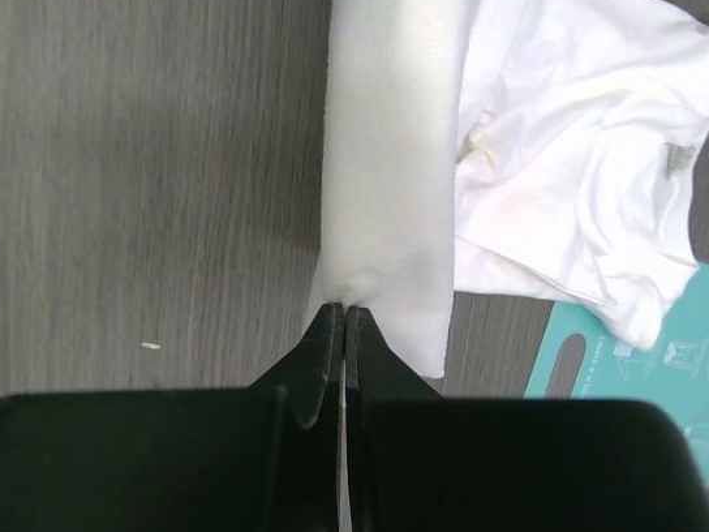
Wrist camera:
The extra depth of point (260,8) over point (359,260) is 0.110 m.
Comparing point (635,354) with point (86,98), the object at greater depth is point (635,354).
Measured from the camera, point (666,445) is 0.033 m away.
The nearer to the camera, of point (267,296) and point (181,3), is point (181,3).
